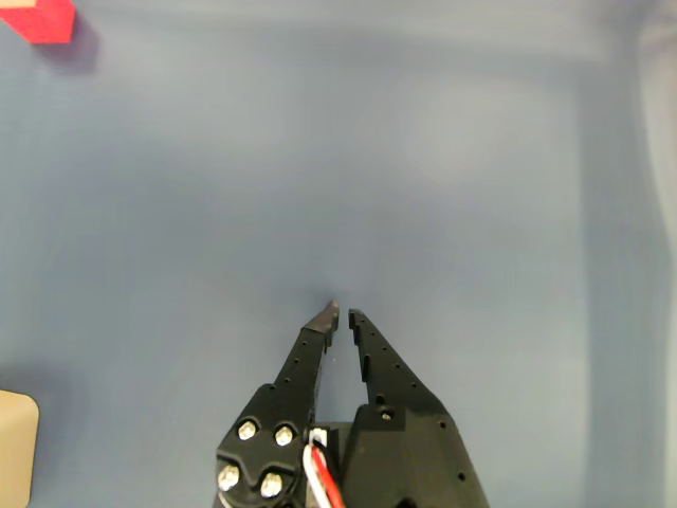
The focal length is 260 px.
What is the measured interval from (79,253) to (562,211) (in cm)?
33.7

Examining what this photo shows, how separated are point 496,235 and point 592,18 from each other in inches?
8.34

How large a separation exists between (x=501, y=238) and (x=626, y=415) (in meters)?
0.153

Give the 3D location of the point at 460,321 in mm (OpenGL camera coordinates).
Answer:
(88, -46, -178)

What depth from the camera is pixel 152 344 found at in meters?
0.166

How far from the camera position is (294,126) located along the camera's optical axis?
187 millimetres

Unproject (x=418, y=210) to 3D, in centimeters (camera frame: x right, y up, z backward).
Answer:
(6.2, 3.1, -18.5)

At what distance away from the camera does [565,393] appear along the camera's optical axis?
0.177 m

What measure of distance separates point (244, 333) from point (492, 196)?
0.648ft

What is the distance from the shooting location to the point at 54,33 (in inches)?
7.08

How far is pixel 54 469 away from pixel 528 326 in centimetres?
32.2

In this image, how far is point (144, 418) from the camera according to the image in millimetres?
162

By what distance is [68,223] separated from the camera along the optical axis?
6.77 inches

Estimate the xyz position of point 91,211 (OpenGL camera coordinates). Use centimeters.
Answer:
(-16.1, 2.9, -17.3)

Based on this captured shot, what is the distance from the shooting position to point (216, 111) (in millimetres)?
185

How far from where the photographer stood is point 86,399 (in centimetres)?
16.1

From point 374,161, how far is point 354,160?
1.5 centimetres

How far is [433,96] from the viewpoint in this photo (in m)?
0.194
